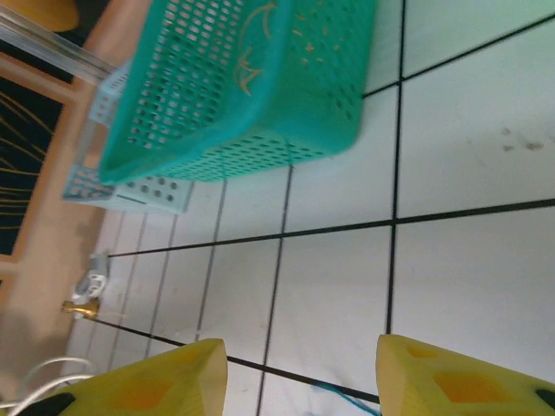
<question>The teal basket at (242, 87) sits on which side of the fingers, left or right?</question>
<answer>left</answer>
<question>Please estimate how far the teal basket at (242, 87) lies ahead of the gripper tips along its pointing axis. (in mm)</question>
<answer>353</answer>
